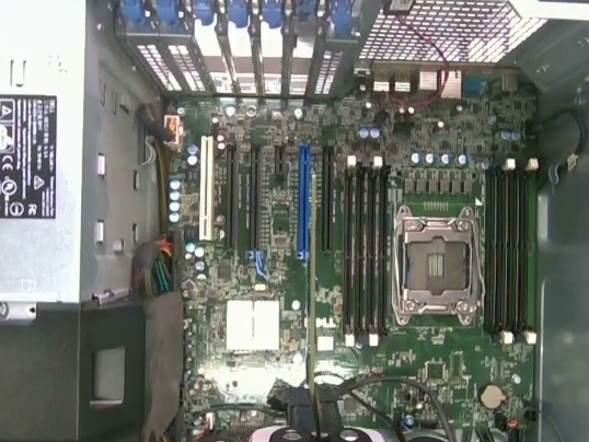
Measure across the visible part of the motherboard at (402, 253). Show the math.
Real size ~ 30.6 cm
Opposite edges: (182, 253), (533, 253)
Apparent size = 533 - 182 = 351 px
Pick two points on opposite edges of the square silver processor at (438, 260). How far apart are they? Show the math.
Real size ~ 8.3 cm
Opposite edges: (437, 314), (439, 217)
Apparent size = sqrt((439 - 437)**2 + (314 - 217)**2) = 97 px
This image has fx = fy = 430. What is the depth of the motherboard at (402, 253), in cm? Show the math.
Distance = focal length * real size / apparent size = 430 * 30.6 / 351 = 37.5 cm
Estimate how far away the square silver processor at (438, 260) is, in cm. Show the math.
Distance = focal length * real size / apparent size = 430 * 8.3 / 97 = 36.8 cm
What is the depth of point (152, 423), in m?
0.274
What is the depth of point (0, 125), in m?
0.222
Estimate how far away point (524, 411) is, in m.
0.373
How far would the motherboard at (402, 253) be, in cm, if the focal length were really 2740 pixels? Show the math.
Distance = focal length * real size / apparent size = 2740 * 30.6 / 351 = 238.9 cm
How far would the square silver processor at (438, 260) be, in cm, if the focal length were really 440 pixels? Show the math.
Distance = focal length * real size / apparent size = 440 * 8.3 / 97 = 37.6 cm
